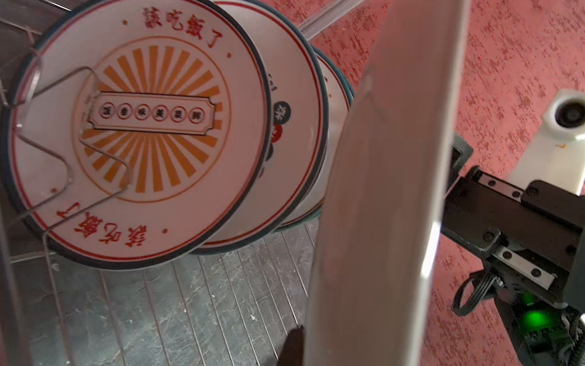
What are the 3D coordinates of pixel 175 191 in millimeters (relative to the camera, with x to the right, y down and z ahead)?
(-77, 5, 224)

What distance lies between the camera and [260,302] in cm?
40.7

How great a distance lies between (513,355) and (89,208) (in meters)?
0.796

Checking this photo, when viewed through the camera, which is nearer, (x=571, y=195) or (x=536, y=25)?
(x=571, y=195)

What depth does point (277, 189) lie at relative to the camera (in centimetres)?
25.5

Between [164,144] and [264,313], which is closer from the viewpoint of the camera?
[164,144]

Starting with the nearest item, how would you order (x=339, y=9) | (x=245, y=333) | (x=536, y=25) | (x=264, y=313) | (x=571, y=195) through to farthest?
1. (x=571, y=195)
2. (x=245, y=333)
3. (x=264, y=313)
4. (x=536, y=25)
5. (x=339, y=9)

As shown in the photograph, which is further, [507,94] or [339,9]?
[339,9]

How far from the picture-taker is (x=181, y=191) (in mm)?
223

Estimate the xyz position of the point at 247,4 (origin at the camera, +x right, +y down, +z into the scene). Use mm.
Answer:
(-35, -138, 259)

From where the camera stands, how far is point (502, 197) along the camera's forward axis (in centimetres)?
23.5

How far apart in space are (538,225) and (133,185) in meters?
0.284

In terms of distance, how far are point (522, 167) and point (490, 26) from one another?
578mm

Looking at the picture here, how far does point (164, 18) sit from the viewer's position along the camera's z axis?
0.770 feet

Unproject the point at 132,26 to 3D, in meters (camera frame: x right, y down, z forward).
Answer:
(-0.114, -0.107, 0.238)

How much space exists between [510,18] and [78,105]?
80.1 cm

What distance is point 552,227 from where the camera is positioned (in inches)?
8.12

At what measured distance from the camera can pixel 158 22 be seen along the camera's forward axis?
0.774 ft

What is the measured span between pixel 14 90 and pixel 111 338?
0.572 ft

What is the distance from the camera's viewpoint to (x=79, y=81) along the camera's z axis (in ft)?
0.783

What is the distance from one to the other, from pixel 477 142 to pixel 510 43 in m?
0.214

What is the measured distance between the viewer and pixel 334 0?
791 mm

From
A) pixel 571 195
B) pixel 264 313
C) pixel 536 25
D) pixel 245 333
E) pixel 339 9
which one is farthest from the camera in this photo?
pixel 339 9
